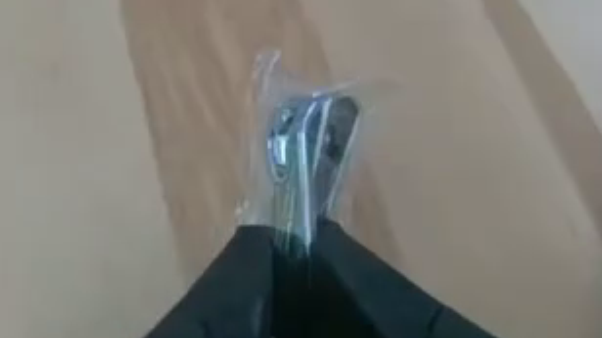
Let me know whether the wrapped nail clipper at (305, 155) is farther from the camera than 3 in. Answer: Yes
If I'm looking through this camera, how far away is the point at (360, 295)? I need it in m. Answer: Around 0.079 m
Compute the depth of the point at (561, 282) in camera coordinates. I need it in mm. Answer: Around 140 mm
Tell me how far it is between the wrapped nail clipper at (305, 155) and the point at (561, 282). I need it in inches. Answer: Around 2.6 in
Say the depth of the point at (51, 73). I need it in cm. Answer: Around 15.0 cm
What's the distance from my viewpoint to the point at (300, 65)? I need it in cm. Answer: Around 15.5 cm
